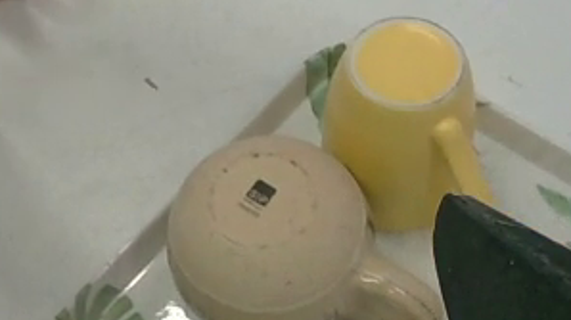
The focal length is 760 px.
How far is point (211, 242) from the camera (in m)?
0.333
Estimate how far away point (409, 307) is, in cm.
33.8
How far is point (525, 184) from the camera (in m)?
0.425
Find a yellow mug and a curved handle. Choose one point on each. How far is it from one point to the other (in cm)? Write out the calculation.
Yellow mug: at (399, 100), depth ~ 34.4 cm
Curved handle: at (391, 301), depth ~ 33.6 cm
Difference across the image ~ 9.0 cm
Depth difference = 34.4 - 33.6 = 0.8 cm
Total distance = sqrt(difference across the image**2 + depth difference**2) = sqrt(9.0**2 + 0.8**2) = 9.0 cm
